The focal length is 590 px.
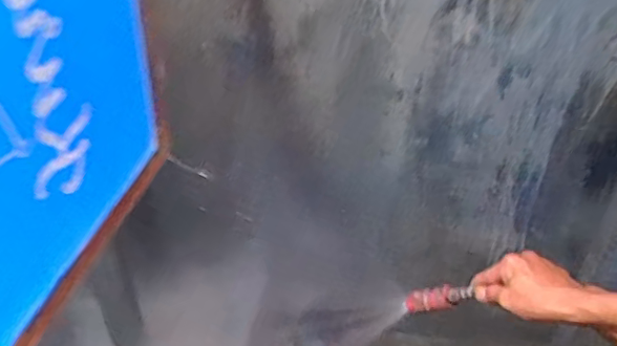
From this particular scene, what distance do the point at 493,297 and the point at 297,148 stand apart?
2.244 ft

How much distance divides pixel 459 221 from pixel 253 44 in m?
0.669

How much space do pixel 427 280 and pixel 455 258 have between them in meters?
0.091

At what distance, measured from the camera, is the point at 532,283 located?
0.630 m

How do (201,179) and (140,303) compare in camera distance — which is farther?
(140,303)

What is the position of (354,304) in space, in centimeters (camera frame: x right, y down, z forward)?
(11.8, 34.0, 153.2)

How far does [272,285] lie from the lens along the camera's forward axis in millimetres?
1525

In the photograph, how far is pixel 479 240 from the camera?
145.8 centimetres

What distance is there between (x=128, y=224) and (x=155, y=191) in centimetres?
13.0

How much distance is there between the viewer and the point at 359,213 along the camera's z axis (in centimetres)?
142.0

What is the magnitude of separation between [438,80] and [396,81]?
8.7 centimetres

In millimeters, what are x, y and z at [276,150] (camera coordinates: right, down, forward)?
(-71, -50, 1308)

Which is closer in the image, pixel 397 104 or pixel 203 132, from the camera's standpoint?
pixel 397 104

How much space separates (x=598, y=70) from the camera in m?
1.138

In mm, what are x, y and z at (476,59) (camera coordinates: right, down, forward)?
(325, -220, 1143)

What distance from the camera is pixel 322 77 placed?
114.4cm

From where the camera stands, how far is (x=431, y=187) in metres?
1.360

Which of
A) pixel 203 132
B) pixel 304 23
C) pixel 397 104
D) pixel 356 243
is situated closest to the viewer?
pixel 304 23

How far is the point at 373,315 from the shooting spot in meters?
1.537

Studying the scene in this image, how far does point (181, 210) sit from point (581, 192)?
37.43 inches

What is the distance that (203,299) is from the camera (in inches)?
61.08

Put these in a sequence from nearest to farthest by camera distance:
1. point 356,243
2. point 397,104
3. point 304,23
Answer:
1. point 304,23
2. point 397,104
3. point 356,243

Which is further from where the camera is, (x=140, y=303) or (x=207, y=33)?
(x=140, y=303)
